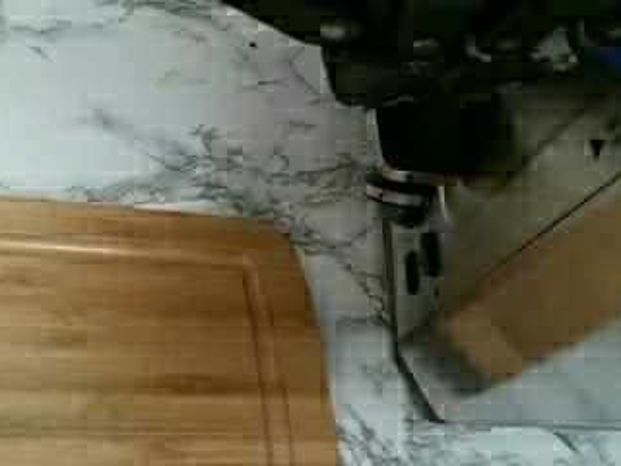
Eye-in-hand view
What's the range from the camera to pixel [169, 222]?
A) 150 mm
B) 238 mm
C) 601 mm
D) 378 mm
B
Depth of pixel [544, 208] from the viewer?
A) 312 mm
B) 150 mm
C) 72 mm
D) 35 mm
B
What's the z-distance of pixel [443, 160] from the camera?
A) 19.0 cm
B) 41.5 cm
A
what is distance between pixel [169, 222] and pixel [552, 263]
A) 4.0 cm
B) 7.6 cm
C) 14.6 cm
C
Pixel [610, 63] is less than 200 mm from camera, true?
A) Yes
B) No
A
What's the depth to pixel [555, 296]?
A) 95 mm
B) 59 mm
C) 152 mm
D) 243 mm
C
